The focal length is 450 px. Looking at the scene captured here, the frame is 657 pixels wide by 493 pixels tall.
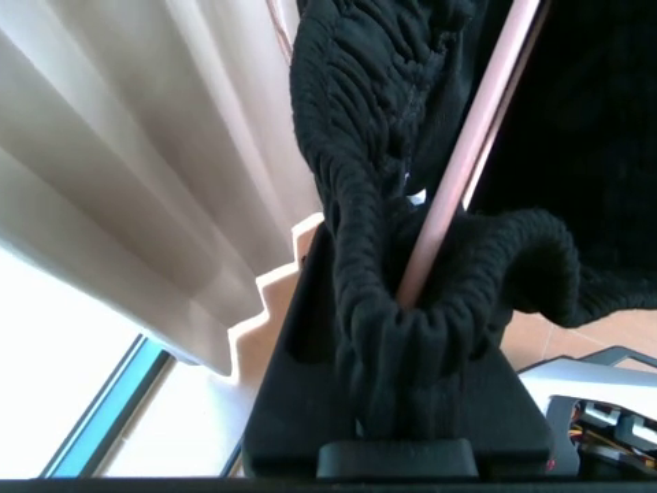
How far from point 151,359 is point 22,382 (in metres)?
0.323

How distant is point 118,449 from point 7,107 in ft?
3.379

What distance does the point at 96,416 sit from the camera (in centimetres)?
123.0

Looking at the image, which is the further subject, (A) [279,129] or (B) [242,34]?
(A) [279,129]

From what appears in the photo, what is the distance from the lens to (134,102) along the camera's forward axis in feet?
2.183

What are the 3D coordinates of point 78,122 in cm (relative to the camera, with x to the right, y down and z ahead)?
(-34.0, -16.9, 60.7)

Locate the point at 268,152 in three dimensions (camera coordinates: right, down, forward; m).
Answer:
(-0.133, -0.211, 1.000)

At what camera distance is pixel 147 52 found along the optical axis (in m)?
0.641

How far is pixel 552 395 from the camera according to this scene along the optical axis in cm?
94.0

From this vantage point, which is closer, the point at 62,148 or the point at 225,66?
the point at 62,148

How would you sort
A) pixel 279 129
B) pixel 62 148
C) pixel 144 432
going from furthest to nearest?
pixel 144 432 → pixel 279 129 → pixel 62 148

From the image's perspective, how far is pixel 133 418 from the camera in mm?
1269

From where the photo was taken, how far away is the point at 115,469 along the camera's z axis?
1.197 m

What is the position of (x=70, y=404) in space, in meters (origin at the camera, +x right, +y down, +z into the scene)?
(-0.696, 0.427, 1.199)

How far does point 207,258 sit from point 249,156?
9.65 inches

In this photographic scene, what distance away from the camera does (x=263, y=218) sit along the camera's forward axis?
1.126 m

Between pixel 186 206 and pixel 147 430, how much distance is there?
0.747m

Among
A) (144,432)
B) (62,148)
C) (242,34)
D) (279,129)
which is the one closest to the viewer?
(62,148)

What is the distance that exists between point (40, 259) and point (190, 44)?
391 mm

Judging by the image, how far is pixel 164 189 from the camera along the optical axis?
31.27 inches

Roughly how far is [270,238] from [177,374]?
1.650 feet

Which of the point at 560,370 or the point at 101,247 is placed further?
the point at 560,370

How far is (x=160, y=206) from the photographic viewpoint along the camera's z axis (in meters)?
0.800
